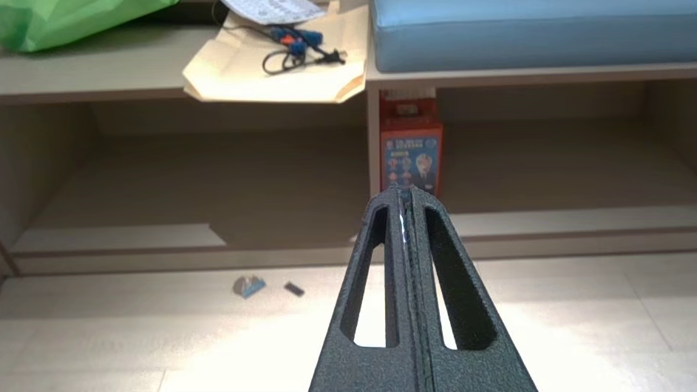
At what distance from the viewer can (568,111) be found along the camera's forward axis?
134.6 cm

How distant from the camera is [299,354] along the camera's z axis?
2.833 ft

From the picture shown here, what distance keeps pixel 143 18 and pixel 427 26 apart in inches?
26.09

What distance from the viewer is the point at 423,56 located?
792 mm

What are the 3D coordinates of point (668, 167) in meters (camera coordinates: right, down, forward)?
(0.783, -0.070, 1.145)

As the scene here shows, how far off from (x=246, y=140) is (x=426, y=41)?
68.5cm

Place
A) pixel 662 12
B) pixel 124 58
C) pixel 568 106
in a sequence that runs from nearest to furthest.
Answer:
pixel 662 12, pixel 124 58, pixel 568 106

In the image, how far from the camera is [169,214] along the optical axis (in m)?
1.097

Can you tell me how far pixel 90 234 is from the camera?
1.053m

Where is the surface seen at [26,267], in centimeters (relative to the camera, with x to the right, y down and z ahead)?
(-69.1, 15.4, 103.8)

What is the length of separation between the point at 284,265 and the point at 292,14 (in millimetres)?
528

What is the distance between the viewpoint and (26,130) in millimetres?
1093

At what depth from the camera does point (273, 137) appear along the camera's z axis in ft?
4.371

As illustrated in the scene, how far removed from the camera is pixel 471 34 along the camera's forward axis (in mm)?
774

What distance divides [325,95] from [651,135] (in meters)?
0.991

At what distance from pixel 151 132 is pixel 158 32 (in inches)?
16.91

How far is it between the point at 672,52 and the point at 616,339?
1.675ft

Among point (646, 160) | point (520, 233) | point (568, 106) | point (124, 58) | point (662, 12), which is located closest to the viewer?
point (662, 12)

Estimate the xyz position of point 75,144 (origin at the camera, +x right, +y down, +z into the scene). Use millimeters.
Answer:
(-707, -133, 1266)

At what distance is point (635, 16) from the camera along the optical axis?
76.6 centimetres

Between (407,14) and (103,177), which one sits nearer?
(407,14)

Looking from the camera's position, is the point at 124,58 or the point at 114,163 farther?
the point at 114,163

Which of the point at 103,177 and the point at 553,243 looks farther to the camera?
the point at 103,177
